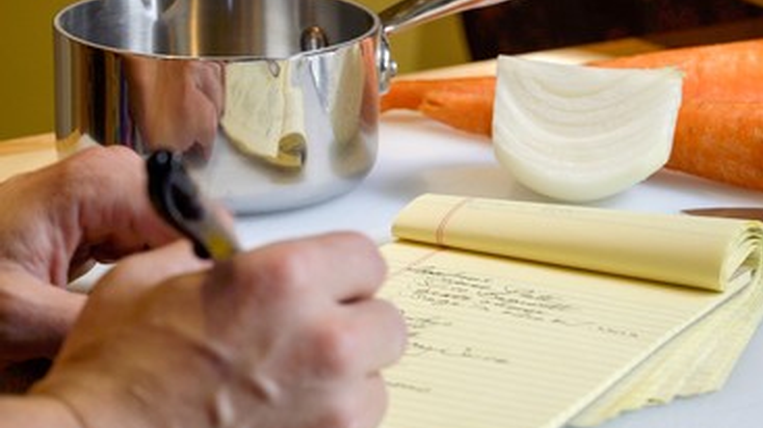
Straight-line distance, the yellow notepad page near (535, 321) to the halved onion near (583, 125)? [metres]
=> About 0.181 m apart.
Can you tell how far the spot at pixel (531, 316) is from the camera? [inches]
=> 32.2 in.
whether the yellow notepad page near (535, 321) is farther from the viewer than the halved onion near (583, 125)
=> nope
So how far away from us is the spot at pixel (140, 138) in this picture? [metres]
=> 0.914 m or so.
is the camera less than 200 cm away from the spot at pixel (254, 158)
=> yep
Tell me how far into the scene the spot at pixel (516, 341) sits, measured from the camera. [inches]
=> It's 31.4 in away.
